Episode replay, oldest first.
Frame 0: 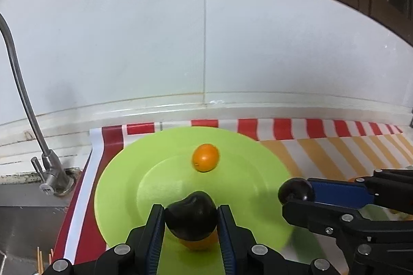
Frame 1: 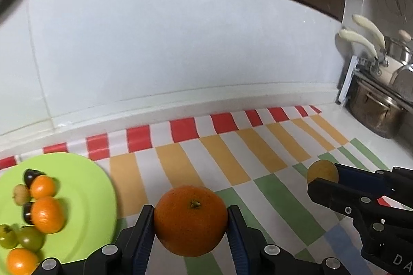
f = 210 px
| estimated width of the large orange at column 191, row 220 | 3.8 cm |
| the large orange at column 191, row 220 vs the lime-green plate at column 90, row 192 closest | the large orange |
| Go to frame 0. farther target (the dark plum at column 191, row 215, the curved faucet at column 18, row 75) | the curved faucet |
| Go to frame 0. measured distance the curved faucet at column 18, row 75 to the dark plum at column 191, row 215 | 22.2 cm |
